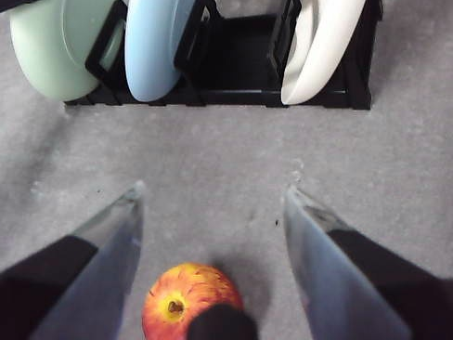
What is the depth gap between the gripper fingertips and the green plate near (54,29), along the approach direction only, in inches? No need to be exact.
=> 12 in
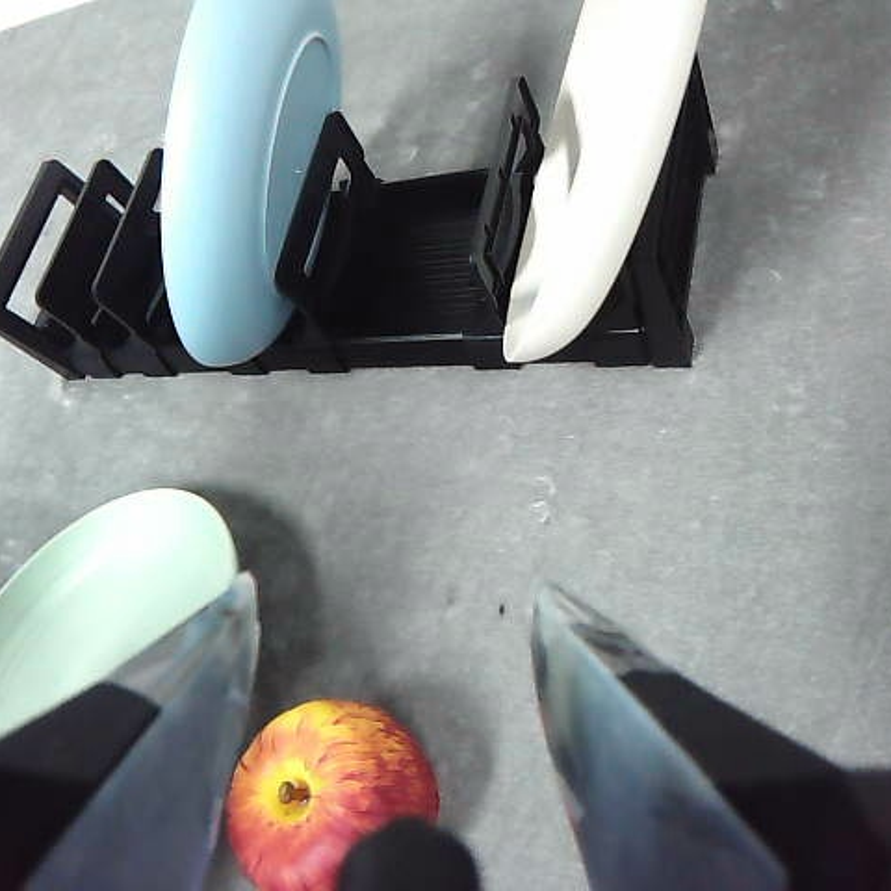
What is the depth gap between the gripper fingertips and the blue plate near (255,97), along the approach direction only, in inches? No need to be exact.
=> 9 in
